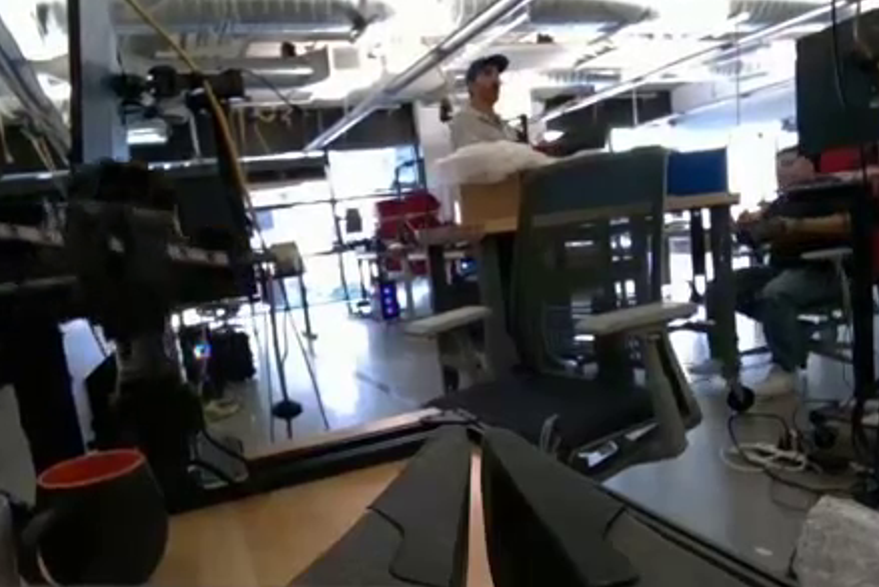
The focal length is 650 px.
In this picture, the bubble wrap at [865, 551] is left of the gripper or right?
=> Right for the bubble wrap at [865, 551].
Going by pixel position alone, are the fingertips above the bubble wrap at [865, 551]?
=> Yes.
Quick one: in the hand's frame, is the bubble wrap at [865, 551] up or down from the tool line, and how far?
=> 0.098 m down.
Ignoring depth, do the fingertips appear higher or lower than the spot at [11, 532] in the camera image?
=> The fingertips are higher in the camera image.
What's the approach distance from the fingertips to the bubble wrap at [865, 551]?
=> Estimated 0.098 m.
